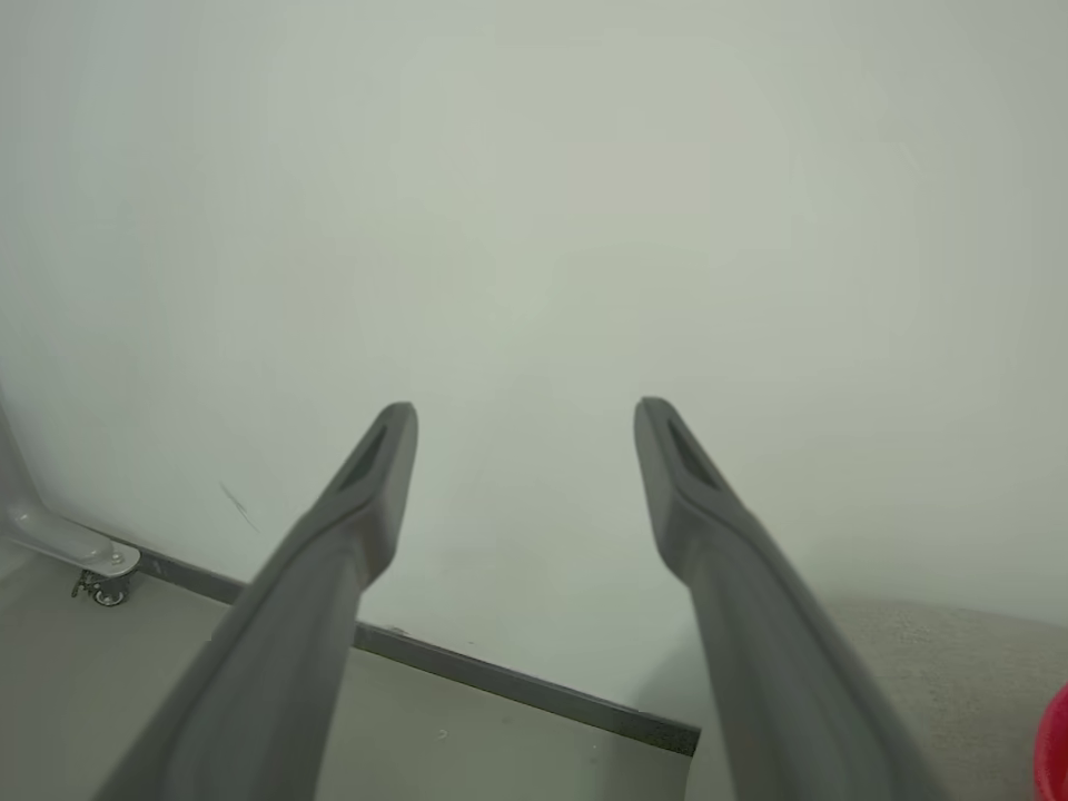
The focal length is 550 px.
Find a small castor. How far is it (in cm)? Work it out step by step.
Pixel: (108, 591)
Endpoints: (74, 586), (128, 591)
Apparent size = sqrt((128 - 74)^2 + (591 - 586)^2) = 54 px
True size ≈ 6.9 cm
Depth = focal length * true size / apparent size = 550 * 6.9 / 54 = 70.3 cm
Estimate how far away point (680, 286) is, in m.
0.365
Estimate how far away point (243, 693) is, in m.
0.057
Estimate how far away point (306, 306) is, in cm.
46.8
